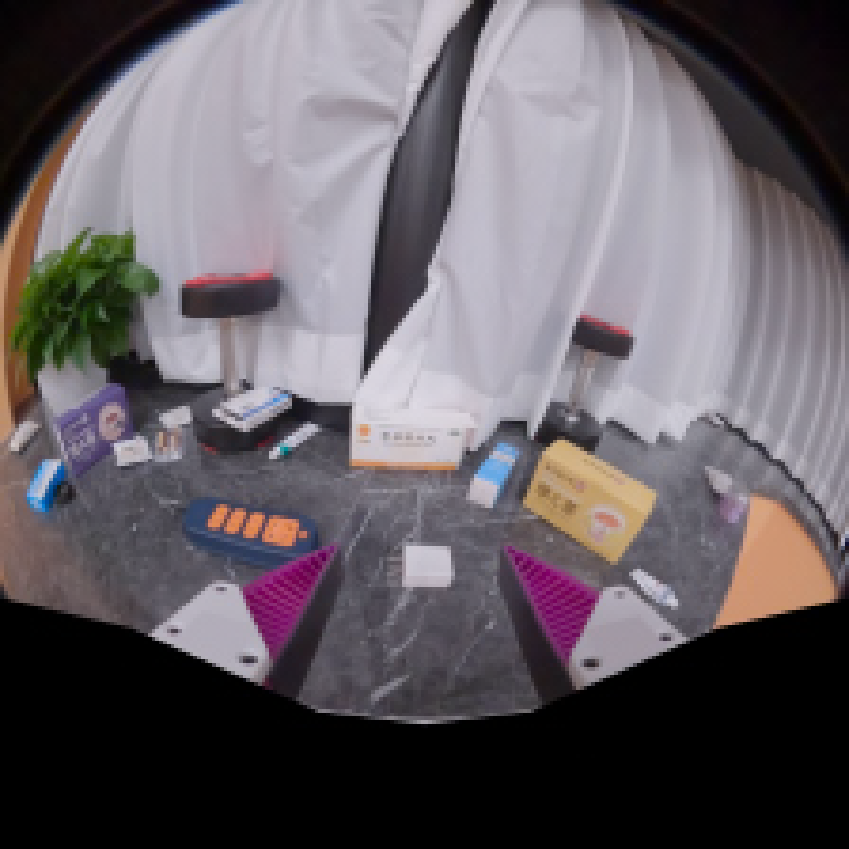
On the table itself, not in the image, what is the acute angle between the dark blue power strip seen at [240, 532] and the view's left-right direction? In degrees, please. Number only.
2
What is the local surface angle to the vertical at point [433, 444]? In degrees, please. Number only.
2
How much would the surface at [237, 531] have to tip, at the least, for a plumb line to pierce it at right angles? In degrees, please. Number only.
5
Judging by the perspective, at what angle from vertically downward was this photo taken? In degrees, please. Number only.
61
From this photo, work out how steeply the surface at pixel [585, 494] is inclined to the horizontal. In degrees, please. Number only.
89
